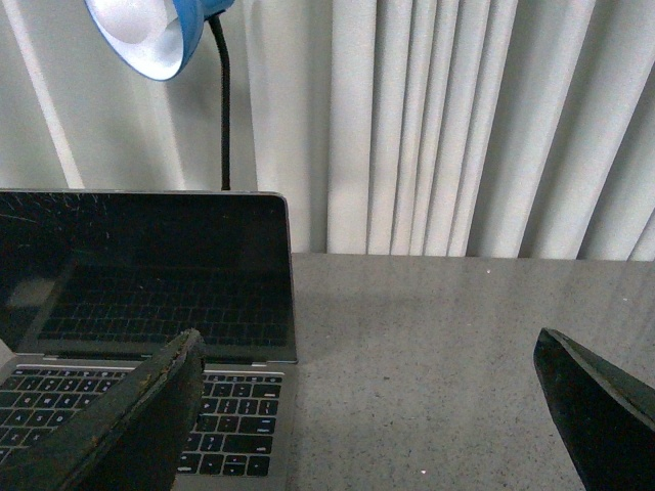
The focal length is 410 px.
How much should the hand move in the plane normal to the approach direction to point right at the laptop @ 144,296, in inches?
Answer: left 7.0 inches, down 6.1 inches
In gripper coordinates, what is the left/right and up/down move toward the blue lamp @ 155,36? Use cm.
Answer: left 16.0 centimeters, up 5.5 centimeters
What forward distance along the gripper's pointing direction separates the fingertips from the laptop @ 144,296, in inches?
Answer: 9.0 inches
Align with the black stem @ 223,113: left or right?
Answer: left
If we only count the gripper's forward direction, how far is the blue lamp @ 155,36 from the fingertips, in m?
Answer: 0.323 meters
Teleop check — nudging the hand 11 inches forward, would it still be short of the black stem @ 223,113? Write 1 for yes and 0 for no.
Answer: 1
